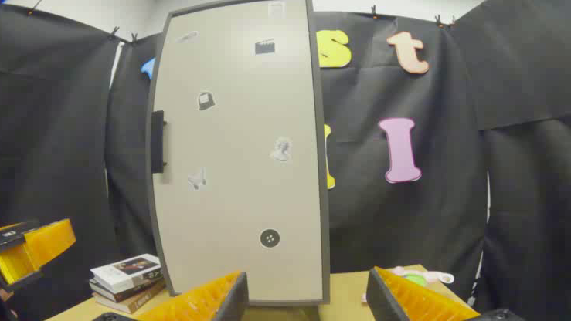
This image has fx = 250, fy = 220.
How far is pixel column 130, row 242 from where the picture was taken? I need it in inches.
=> 41.3 inches
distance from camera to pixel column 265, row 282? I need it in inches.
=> 18.8 inches
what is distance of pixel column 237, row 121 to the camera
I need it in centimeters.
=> 48.7 centimeters
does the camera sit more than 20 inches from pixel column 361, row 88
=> Yep
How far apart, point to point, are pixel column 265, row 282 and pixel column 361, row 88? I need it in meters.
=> 0.935 meters
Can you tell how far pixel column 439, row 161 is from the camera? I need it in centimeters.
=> 91.9 centimeters
